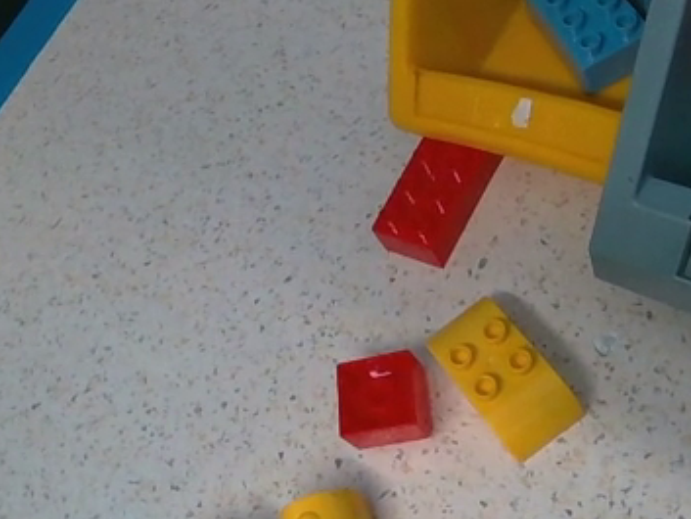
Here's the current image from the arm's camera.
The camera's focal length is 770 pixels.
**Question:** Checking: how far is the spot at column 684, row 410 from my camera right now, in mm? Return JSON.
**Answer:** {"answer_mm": 275}

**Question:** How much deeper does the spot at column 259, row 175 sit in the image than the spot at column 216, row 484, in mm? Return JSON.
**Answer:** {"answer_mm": 78}

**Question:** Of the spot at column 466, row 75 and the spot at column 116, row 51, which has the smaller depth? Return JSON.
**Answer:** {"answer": "spot at column 466, row 75"}

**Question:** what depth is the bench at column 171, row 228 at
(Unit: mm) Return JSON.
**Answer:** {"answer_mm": 422}

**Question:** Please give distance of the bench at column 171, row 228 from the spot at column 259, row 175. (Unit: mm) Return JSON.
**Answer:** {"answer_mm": 58}

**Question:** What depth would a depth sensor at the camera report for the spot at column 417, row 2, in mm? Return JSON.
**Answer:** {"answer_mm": 332}

